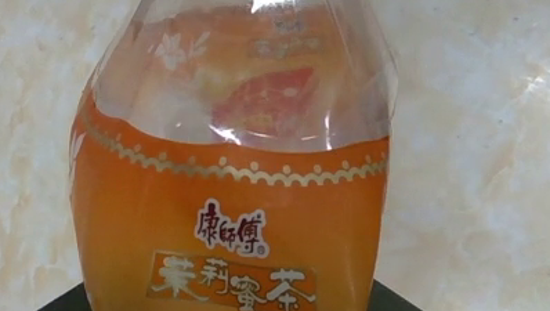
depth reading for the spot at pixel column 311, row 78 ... 8 cm
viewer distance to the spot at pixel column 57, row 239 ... 30 cm
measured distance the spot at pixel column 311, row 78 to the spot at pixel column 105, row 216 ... 4 cm
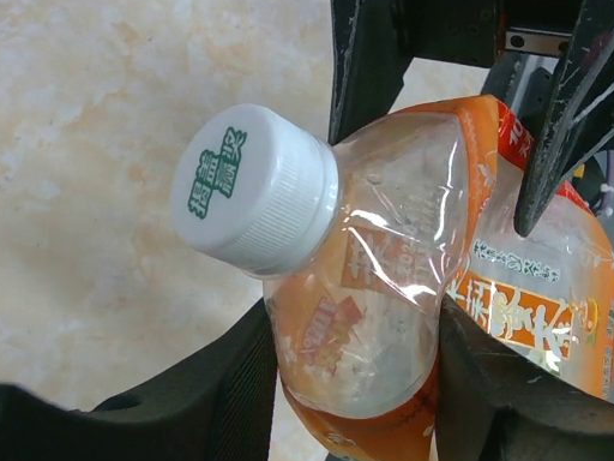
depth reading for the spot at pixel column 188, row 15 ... 42 cm
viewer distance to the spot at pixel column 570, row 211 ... 19 cm
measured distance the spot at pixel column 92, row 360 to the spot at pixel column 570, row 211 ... 27 cm
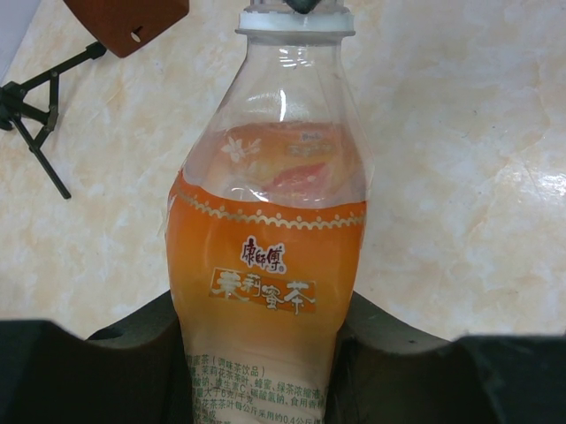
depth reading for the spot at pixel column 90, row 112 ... 44 cm
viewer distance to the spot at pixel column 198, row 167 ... 9 cm
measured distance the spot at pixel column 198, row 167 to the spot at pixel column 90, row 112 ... 42 cm
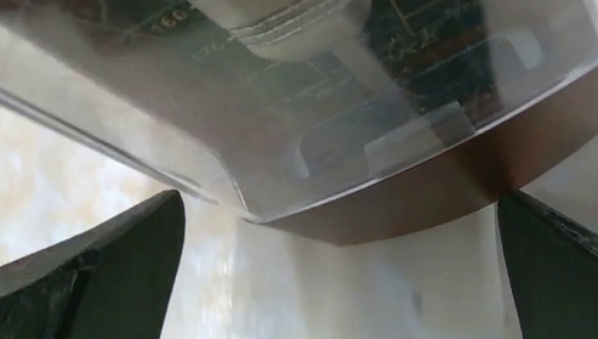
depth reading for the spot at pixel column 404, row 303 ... 16 cm
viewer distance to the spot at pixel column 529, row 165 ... 14 cm
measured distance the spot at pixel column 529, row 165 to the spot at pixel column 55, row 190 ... 18 cm
